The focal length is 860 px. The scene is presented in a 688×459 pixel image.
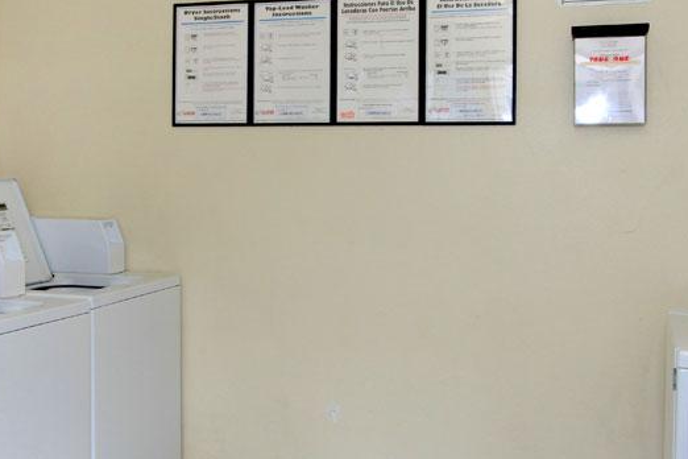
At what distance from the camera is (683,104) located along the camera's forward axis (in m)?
2.72

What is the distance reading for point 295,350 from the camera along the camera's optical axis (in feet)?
10.1

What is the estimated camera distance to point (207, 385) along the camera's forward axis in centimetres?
319

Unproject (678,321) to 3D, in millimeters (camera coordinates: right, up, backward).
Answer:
(908, -251, -2326)

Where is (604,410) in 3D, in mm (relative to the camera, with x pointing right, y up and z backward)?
(855, -598, -2794)

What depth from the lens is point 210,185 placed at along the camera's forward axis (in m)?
3.16

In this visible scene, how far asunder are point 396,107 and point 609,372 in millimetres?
1134

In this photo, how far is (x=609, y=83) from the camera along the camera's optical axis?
2737 millimetres

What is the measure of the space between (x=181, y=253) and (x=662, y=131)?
173 centimetres

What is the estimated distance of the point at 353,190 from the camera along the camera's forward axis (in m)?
3.01

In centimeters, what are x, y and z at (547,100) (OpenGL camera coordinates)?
(66, 42, -282)

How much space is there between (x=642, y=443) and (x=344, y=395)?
1013mm

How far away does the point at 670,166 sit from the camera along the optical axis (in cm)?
273

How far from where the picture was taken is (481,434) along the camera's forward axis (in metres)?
2.90

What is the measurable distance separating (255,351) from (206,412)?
312 millimetres

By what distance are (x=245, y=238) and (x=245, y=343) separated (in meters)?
0.39

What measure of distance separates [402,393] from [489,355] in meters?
0.33

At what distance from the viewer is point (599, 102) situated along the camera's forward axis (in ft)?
9.01
